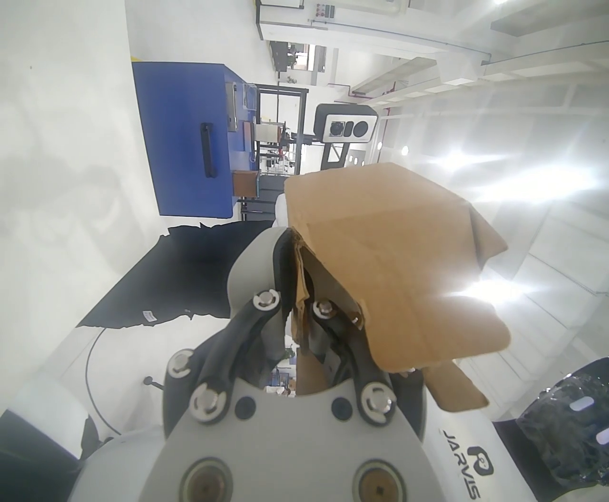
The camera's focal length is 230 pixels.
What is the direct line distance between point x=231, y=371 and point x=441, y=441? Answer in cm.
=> 33.9
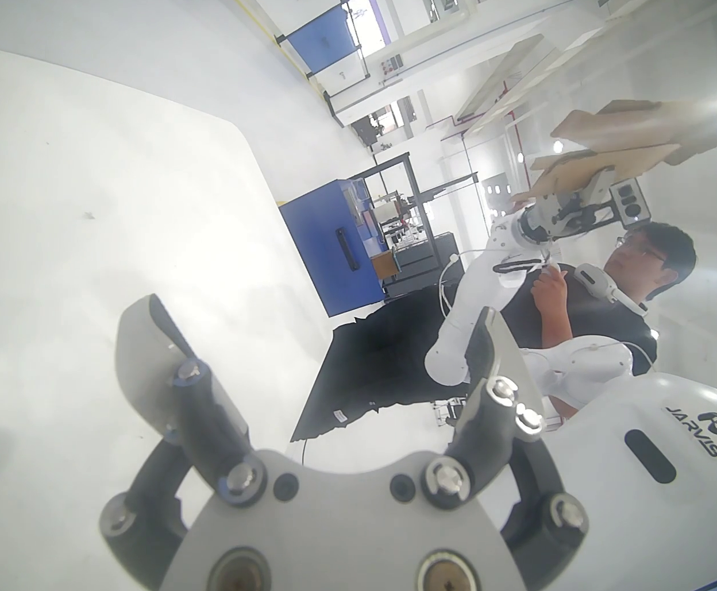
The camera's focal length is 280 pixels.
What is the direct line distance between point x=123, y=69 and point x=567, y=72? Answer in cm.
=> 712.4
